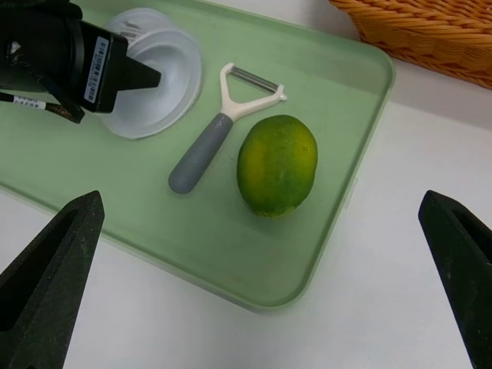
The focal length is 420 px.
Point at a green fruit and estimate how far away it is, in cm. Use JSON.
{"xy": [279, 150], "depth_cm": 31.2}
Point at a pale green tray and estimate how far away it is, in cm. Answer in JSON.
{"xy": [247, 256], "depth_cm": 35.5}
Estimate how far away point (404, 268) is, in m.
0.335
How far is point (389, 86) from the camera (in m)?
0.377
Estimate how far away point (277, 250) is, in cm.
35.3
